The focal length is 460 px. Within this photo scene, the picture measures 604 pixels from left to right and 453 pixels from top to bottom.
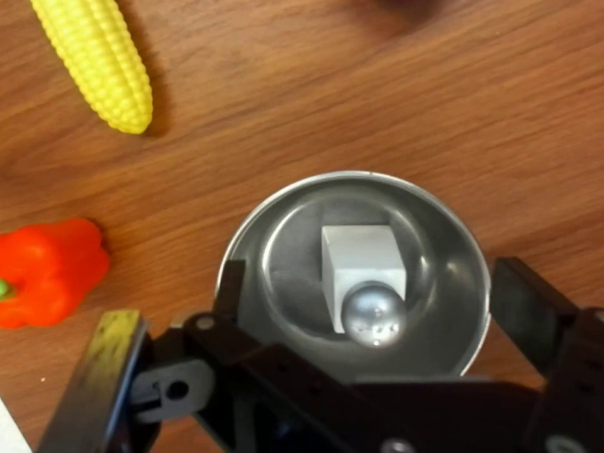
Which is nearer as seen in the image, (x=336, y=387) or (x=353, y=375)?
(x=336, y=387)

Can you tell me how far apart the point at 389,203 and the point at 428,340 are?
0.074 m

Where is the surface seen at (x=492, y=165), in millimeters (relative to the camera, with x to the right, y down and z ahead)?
(101, -32, 246)

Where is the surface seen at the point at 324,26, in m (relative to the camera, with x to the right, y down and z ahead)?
(0.011, -0.099, 0.230)

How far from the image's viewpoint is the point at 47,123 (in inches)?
9.63

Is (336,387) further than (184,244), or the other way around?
(184,244)

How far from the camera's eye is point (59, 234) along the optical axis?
0.704 feet

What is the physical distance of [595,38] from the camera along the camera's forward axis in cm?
22.9

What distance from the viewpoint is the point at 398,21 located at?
0.750ft

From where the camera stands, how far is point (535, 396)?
0.311 ft

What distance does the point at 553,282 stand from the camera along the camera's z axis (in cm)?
26.3

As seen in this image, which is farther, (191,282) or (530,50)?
(191,282)

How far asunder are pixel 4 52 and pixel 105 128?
0.062 meters

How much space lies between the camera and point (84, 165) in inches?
9.86

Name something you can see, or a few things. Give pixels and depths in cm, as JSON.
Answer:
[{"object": "ball-topped shaker", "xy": [362, 270], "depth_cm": 19.8}]

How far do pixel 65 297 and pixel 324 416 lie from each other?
171 mm

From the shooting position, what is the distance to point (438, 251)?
241 mm

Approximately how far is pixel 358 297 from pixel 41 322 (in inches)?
5.73
